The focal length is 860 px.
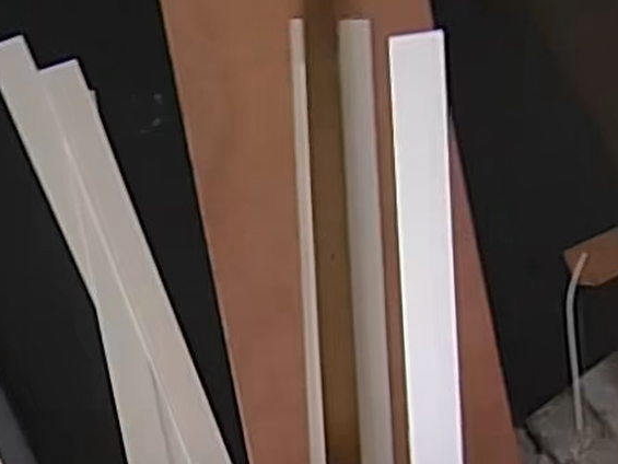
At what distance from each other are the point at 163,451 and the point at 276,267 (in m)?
0.138

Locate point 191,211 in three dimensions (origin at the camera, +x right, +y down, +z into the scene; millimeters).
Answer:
(-77, -13, 560)

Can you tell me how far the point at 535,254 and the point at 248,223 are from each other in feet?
0.697

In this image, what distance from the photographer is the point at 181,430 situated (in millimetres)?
542

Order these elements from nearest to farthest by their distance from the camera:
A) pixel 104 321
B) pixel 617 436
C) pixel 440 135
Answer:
pixel 440 135 → pixel 104 321 → pixel 617 436

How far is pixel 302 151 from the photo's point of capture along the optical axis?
22.56 inches

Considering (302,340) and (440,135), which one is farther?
(302,340)

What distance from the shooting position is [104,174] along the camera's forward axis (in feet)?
1.796

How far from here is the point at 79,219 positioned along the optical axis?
1.775ft

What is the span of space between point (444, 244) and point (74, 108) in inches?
9.92

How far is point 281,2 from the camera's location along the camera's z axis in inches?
22.85

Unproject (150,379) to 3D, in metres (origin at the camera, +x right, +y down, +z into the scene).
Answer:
(-0.101, 0.094, 0.539)

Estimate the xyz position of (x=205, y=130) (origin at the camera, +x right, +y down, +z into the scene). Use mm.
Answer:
(-68, -66, 565)

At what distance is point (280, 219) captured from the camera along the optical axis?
56.5cm

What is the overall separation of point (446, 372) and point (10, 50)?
0.335 meters

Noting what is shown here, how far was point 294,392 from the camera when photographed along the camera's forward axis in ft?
1.830

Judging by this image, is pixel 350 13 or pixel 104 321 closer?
pixel 104 321

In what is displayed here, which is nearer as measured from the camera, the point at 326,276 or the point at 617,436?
the point at 326,276

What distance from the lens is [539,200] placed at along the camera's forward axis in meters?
0.620

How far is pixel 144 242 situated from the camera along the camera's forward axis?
547mm

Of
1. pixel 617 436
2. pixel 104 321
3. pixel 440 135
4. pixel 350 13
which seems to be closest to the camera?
pixel 440 135

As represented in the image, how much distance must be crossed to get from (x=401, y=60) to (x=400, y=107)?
2.4 cm

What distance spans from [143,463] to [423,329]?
199mm
